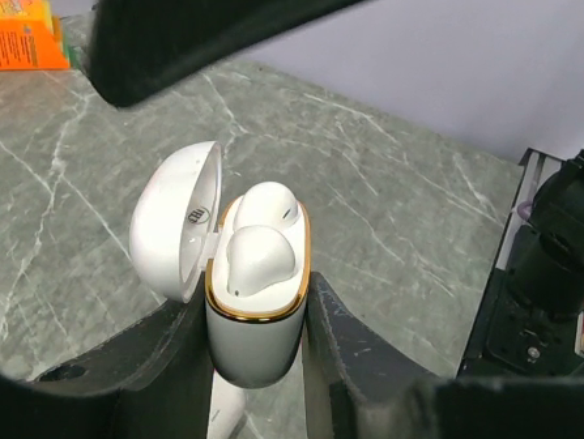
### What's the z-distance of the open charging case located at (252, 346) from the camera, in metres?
0.108

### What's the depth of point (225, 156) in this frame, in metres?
0.582

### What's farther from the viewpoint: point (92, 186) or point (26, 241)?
point (92, 186)

